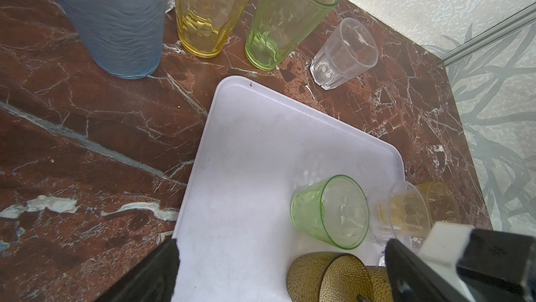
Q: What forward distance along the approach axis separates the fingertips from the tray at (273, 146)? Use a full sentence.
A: Counting only the direction the gripper points, the tray at (273, 146) is ahead of the jaw tips by 19.5 centimetres.
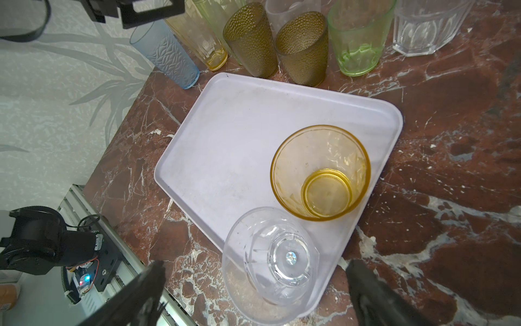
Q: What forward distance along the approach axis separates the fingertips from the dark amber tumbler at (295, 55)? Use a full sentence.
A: Counting only the direction the gripper points, the dark amber tumbler at (295, 55) is ahead of the jaw tips by 21.9 centimetres.
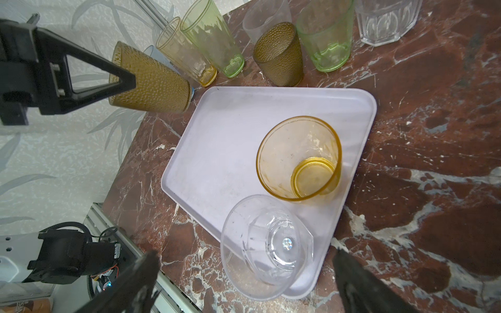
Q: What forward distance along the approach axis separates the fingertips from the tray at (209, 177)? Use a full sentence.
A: Counting only the direction the gripper points, the tray at (209, 177) is ahead of the jaw tips by 24.2 centimetres.
